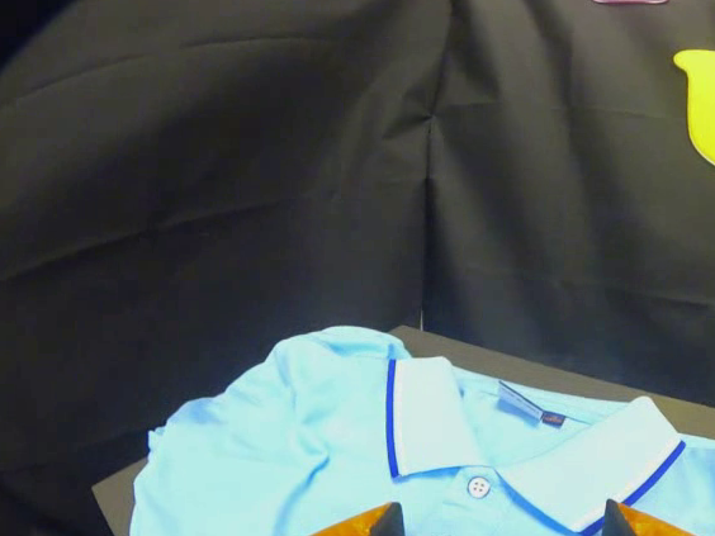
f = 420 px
The distance between the camera and the spot at <386, 245> comes out to 79 centimetres.
The camera sees the spot at <506, 264> at a depth of 78 centimetres.
The estimated depth of the spot at <624, 93> from the camera is 60 centimetres.
The spot at <284, 250> is at a depth of 71 centimetres.
The camera sees the spot at <323, 295> at a depth of 76 centimetres.
The picture puts the spot at <425, 100> at a depth of 77 centimetres.
From the lens, the spot at <247, 105> is about 62 centimetres away.
